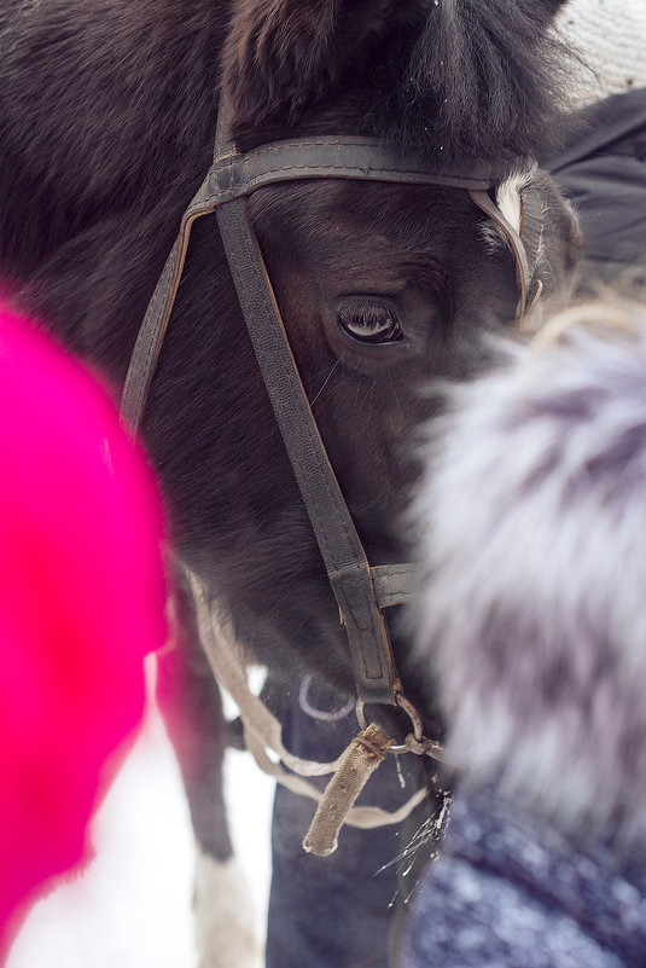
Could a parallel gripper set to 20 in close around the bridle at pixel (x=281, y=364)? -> Yep
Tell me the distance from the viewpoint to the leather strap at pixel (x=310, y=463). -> Around 28 in
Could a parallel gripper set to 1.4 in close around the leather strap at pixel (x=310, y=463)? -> Yep
